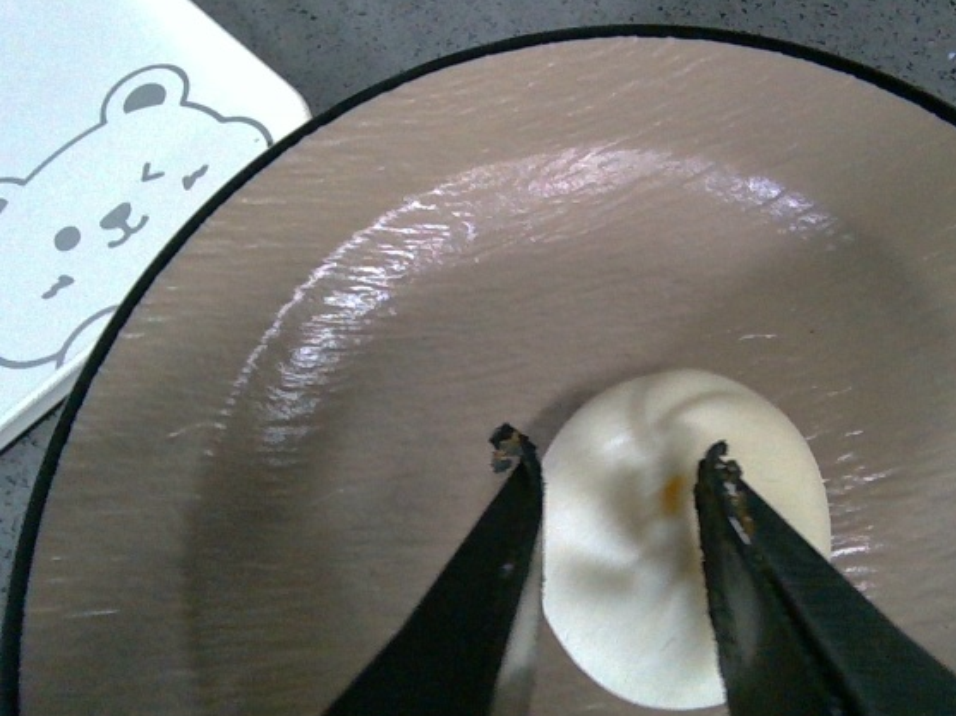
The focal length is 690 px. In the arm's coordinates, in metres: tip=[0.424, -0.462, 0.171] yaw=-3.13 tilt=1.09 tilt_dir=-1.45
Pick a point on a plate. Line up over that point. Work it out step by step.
Plate: at (514, 256)
Going straight down, the gripper lands at: (613, 495)
Offset right in the picture: about -0.025 m
Offset up in the picture: about 0.074 m
Picture right, in the arm's axes = (cos(yaw), sin(yaw)) = (cos(-3.13), sin(-3.13)) = (-1.000, -0.012)
Picture up, in the arm's axes = (-sin(yaw), cos(yaw)) = (0.012, -1.000)
Move = offset right * picture right + offset up * picture up = -0.025 * (-1.000, -0.012) + 0.074 * (0.012, -1.000) = (0.026, -0.074) m
Goal = tip + move = (0.424, -0.462) + (0.026, -0.074) = (0.450, -0.536) m
Length of the move = sqrt(0.026^2 + (-0.074)^2) = 0.078 m
Lined up to begin with (within 0.02 m)? 0.078 >= 0.02, so no
